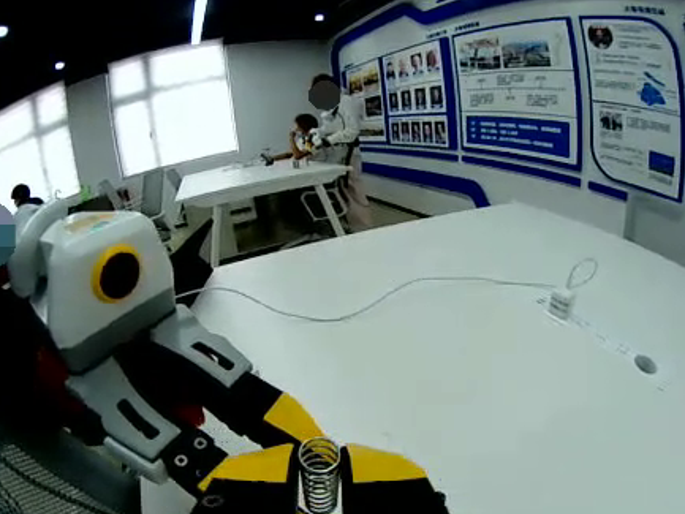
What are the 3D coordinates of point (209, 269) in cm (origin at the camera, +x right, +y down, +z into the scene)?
(-29.2, 2.4, 69.3)

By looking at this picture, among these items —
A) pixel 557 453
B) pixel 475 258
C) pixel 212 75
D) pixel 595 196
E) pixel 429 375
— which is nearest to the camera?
pixel 557 453

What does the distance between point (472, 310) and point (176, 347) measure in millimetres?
436

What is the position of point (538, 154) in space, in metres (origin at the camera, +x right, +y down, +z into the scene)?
(1.442, -0.784, 2.069)

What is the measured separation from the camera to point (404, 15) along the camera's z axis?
2.797 metres

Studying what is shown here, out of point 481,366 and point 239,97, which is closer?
point 481,366

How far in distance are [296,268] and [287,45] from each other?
468.9cm

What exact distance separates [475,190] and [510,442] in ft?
9.369

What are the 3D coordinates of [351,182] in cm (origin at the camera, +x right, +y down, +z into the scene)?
(8.2, -61.4, 270.2)

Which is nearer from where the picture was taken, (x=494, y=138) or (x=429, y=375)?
(x=429, y=375)

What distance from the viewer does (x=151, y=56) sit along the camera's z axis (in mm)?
3363

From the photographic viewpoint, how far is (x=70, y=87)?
296.9 cm

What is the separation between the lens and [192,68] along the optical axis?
368.3 centimetres

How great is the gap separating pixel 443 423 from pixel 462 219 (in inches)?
28.93

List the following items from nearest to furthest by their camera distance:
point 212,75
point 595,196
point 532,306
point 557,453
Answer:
1. point 557,453
2. point 532,306
3. point 595,196
4. point 212,75

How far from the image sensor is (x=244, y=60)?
394.4 cm

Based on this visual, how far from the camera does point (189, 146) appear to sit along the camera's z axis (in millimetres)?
4015

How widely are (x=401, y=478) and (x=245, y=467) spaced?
0.043 m

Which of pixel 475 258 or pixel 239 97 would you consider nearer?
pixel 475 258

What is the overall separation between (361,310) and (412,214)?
3467 millimetres

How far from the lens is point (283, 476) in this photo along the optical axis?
0.243 feet

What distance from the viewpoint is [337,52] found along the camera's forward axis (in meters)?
4.201

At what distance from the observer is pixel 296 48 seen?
4.179 metres
